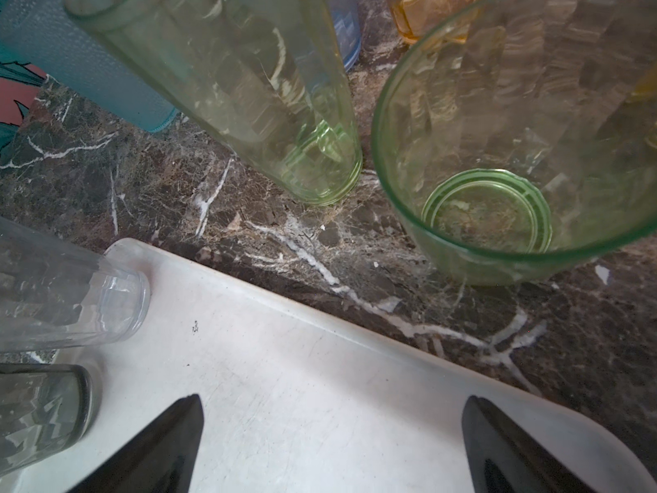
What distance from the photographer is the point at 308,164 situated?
0.150m

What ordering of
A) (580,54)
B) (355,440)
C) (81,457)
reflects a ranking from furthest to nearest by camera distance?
1. (81,457)
2. (355,440)
3. (580,54)

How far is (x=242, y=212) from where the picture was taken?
22.8 centimetres

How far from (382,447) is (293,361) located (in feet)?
0.217

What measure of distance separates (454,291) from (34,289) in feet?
0.813

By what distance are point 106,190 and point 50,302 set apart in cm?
17.9

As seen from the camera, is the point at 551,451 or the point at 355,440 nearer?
the point at 551,451

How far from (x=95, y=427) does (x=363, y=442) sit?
8.55 inches

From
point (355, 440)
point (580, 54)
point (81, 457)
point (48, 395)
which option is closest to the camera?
point (580, 54)

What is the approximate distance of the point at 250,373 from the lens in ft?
0.595

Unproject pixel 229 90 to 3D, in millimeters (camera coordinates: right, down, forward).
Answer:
(-35, -52, 101)

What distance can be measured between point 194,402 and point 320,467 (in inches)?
3.84

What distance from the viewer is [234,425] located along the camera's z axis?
17.5 cm

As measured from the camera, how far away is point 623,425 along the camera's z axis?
11.6cm

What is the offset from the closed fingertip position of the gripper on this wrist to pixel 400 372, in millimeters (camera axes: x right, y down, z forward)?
(38, 11, 54)

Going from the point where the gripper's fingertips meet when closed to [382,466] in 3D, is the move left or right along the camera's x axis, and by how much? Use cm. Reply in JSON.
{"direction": "right", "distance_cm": 2.7}

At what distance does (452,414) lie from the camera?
13.5cm

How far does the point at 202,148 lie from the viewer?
0.269 meters

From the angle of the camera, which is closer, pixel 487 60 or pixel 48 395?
pixel 487 60

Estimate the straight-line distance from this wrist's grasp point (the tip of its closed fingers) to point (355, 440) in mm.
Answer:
72

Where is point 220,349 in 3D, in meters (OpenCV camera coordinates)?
(-0.077, 0.068, 0.195)

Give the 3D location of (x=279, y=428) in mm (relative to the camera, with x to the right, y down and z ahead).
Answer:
(-29, 102, 164)

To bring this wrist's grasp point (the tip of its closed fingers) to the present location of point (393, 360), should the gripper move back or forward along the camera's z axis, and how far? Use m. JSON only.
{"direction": "forward", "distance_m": 0.057}

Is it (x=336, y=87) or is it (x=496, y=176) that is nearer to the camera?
(x=336, y=87)

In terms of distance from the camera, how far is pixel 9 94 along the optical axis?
47.3 cm

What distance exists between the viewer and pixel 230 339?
195 millimetres

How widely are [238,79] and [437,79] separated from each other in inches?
2.87
